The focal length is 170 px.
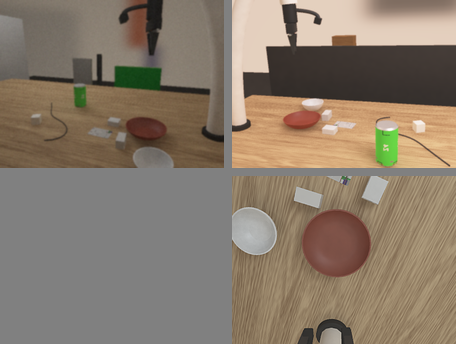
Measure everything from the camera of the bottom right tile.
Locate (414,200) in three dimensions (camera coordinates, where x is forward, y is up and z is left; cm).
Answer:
(38.2, 13.1, -15.7)

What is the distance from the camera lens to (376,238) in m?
0.41

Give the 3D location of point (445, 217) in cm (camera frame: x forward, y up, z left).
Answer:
(39.2, 9.7, -23.1)

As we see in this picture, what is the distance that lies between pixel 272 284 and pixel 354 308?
0.23 metres

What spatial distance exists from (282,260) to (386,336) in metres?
0.36

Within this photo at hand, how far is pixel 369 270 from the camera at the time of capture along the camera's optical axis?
1.429 ft

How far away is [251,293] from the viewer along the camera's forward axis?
1.521 feet

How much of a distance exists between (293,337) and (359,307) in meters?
0.22

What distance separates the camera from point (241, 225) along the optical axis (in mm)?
390

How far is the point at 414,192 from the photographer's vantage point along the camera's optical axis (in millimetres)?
376

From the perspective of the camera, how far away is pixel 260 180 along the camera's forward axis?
0.38 m

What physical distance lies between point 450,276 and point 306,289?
373 mm

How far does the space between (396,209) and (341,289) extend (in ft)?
0.78

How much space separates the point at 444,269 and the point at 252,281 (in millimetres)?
497

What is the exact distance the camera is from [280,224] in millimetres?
404

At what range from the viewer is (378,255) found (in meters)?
0.42

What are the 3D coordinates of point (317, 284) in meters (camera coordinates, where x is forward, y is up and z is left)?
(0.451, -0.066, 0.070)

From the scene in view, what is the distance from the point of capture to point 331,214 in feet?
1.22
